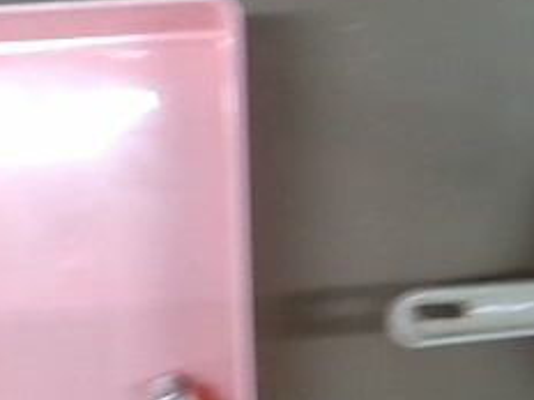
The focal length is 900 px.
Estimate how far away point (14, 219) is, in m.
0.598
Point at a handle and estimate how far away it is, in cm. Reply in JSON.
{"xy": [491, 311], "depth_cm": 53.6}
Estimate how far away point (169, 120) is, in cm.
58.5
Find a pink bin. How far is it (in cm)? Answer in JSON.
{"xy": [31, 168], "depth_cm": 59.4}
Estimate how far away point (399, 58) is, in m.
0.571
